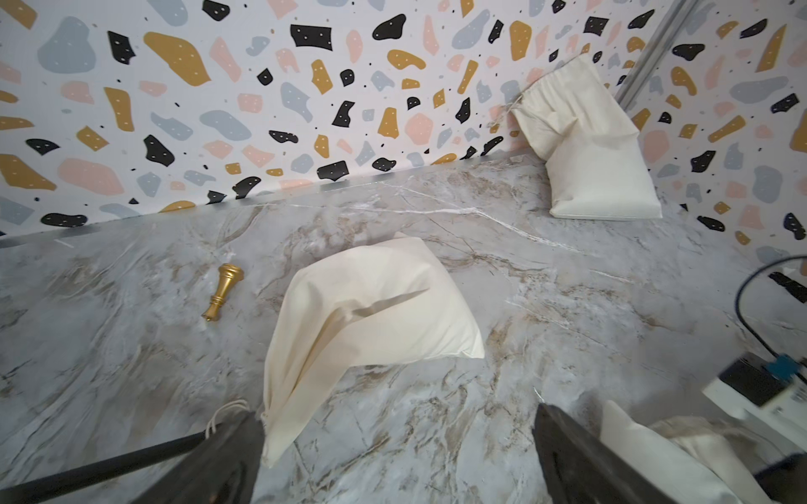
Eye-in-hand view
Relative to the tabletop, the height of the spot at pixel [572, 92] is 0.120m.
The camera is 0.333m above the tabletop.
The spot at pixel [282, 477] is 0.000m above the tabletop.
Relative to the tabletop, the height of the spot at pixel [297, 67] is 0.168m.
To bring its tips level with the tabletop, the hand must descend 0.227m.
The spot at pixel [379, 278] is 0.084m above the tabletop.
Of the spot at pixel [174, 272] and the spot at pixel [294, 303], the spot at pixel [174, 272] is lower.
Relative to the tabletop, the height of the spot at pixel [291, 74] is 0.162m.
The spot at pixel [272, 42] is 0.195m above the tabletop.
